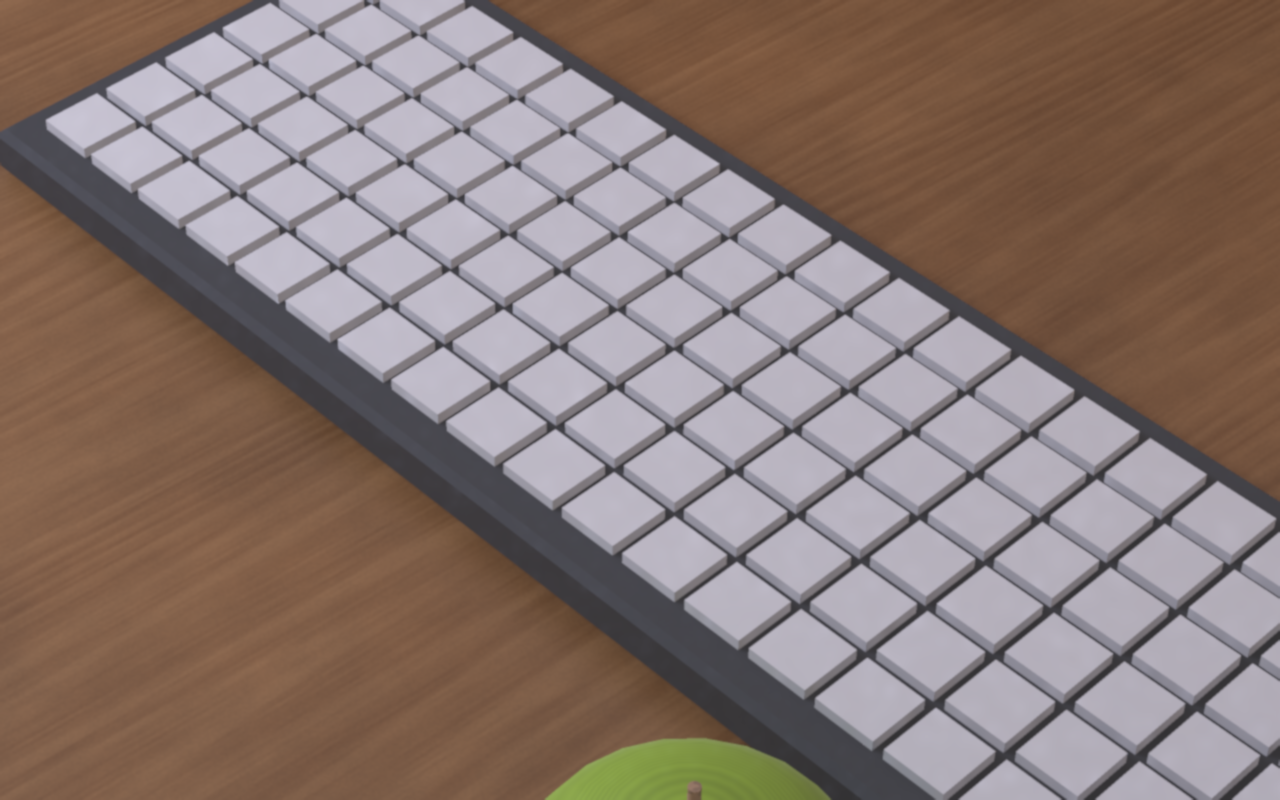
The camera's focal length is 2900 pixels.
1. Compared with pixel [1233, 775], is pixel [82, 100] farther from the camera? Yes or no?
yes
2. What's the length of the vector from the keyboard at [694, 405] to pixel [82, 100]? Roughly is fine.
roughly 19 cm
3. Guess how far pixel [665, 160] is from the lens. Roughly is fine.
roughly 73 cm
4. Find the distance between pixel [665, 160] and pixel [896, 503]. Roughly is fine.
roughly 13 cm
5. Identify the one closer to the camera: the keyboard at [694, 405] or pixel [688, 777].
pixel [688, 777]
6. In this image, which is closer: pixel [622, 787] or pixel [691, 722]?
pixel [622, 787]
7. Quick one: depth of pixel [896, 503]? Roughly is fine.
roughly 64 cm
